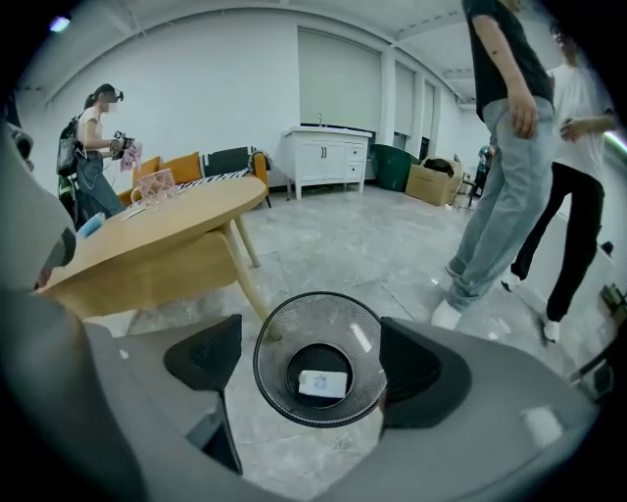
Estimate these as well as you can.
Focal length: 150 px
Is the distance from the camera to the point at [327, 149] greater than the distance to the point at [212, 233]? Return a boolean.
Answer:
True
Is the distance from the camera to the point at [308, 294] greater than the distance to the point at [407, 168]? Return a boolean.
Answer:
False
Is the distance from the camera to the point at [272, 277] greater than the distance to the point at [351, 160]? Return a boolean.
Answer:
False
